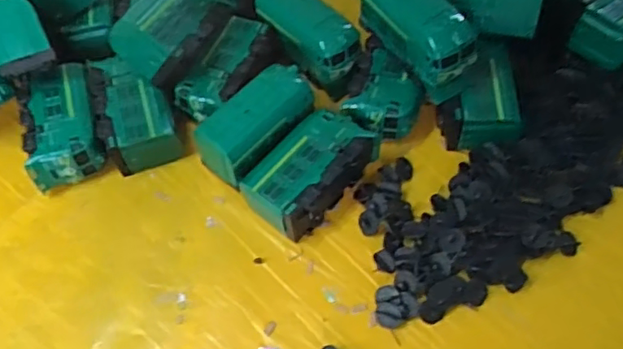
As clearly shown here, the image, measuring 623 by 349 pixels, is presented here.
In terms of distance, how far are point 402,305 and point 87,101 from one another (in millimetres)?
277

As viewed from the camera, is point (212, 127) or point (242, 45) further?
point (242, 45)

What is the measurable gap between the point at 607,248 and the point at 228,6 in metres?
0.338

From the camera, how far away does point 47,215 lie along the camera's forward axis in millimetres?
453

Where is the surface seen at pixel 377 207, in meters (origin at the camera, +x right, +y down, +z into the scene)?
(0.047, 0.023, 0.431)

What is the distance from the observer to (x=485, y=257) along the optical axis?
41.3 cm

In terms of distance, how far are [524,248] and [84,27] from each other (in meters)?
0.387

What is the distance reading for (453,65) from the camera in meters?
0.413

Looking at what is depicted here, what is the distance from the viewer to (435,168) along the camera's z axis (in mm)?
449

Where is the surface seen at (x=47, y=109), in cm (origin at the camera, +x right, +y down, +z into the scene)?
(-20.0, -5.0, 45.9)

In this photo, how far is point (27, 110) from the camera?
45.7cm

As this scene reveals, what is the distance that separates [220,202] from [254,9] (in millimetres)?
166

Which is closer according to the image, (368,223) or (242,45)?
(368,223)

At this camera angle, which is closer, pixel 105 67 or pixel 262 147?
pixel 262 147

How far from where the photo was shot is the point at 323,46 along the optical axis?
1.522 feet

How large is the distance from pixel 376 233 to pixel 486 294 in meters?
0.083

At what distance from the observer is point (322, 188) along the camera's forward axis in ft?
1.337

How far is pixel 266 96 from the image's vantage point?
1.414 ft

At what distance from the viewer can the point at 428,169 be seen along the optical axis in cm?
45.1

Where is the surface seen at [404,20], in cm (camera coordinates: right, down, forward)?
(6.5, -10.7, 42.1)

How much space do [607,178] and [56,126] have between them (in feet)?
1.314
